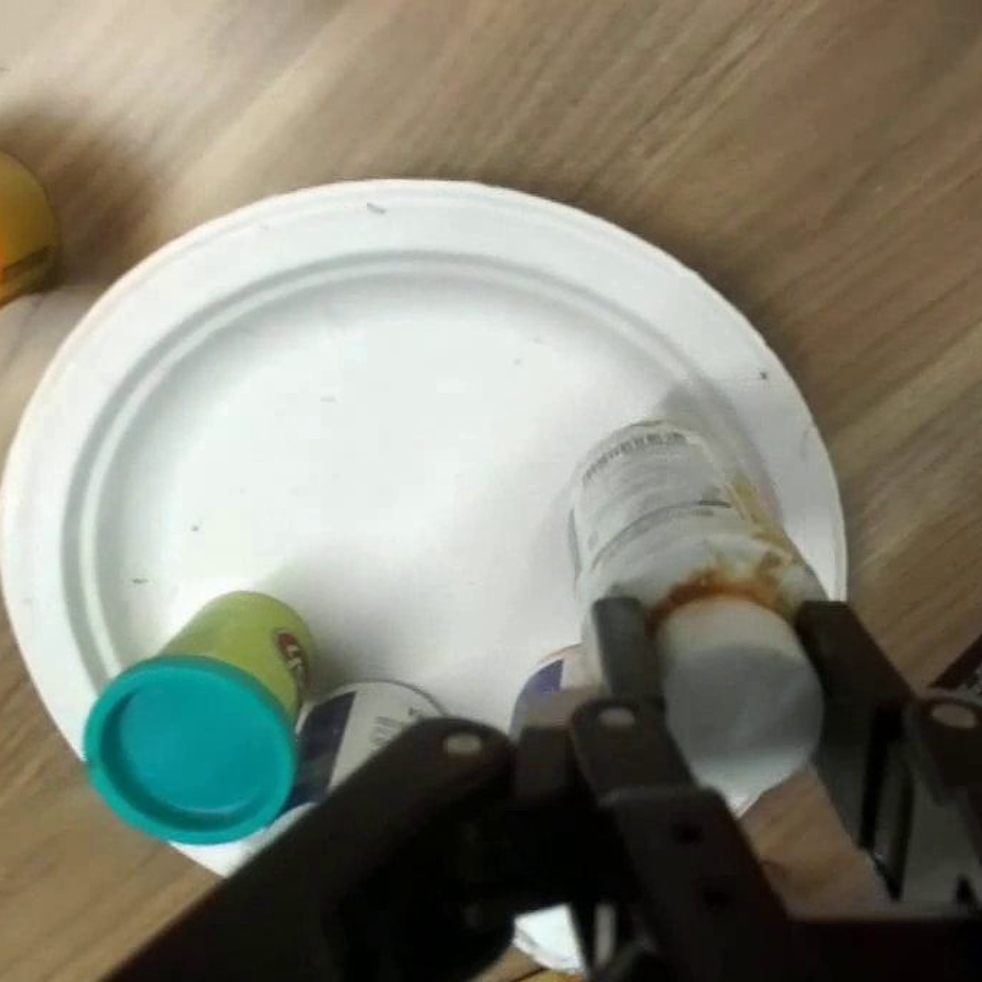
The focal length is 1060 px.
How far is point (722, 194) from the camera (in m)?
0.255
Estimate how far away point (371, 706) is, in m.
0.290
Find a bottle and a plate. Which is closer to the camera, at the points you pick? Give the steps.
Bottle: pixel (679, 539), depth ~ 17.5 cm
Plate: pixel (332, 392), depth ~ 27.3 cm
Depths: 17.5 < 27.3
Answer: bottle
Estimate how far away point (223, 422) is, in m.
0.275
